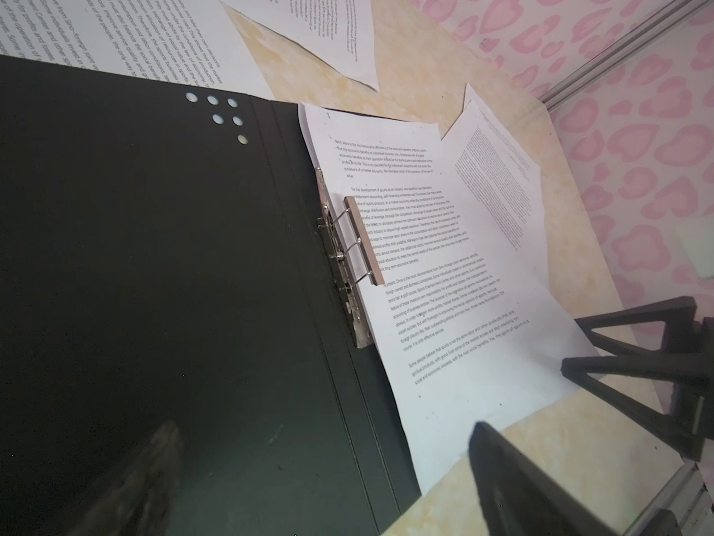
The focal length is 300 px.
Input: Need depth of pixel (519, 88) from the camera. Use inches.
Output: 27.4 in.
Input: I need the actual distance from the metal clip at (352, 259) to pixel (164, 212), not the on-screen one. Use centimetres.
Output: 13.0 cm.
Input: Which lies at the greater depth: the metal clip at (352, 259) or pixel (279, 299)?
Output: The metal clip at (352, 259).
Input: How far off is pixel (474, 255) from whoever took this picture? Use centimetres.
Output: 36.2 cm.
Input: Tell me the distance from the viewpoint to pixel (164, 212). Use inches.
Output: 6.5 in.
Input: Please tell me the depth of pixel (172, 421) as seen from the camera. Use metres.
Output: 0.140 m.
